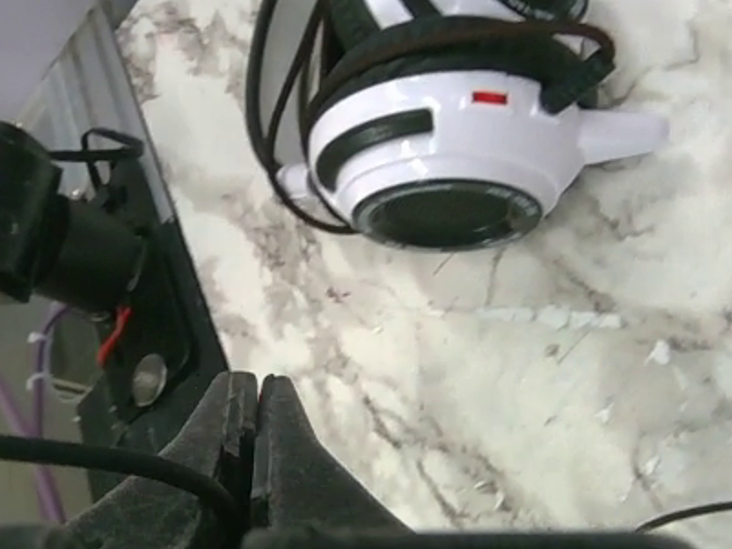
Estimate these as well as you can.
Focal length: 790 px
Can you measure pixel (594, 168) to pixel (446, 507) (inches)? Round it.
6 in
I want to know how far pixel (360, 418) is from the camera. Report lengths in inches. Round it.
14 in
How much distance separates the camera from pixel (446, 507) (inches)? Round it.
12 in
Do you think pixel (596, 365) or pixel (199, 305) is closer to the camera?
pixel (596, 365)
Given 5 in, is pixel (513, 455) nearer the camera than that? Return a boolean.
false
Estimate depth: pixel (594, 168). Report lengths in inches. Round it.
12 in
